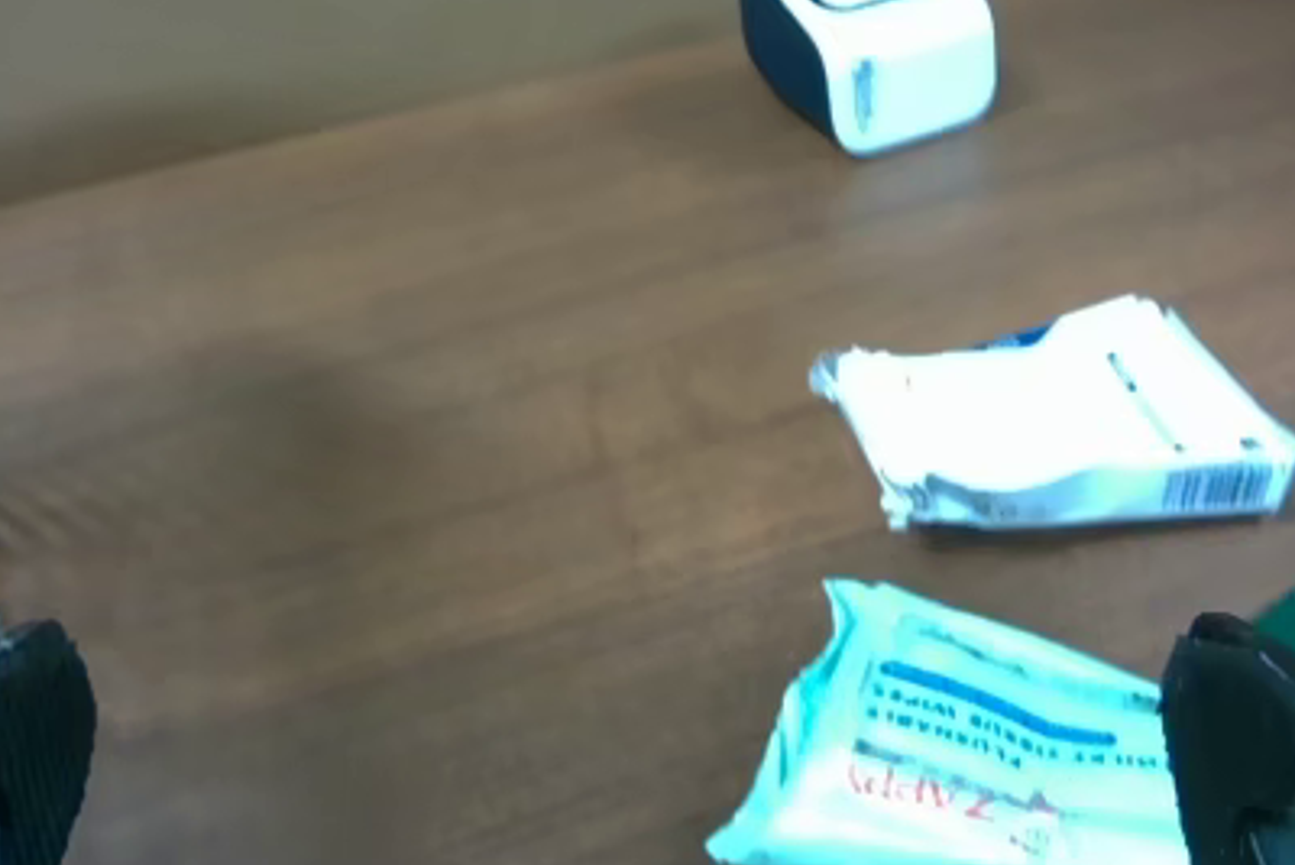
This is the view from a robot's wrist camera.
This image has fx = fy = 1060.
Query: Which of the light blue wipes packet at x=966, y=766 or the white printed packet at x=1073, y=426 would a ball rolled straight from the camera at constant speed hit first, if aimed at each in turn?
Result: the light blue wipes packet
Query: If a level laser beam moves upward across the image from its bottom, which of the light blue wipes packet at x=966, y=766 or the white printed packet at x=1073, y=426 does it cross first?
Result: the light blue wipes packet
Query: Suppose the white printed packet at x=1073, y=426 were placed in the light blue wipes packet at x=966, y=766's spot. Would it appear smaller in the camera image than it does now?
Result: no
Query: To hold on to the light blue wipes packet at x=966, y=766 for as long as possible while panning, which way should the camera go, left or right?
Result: right
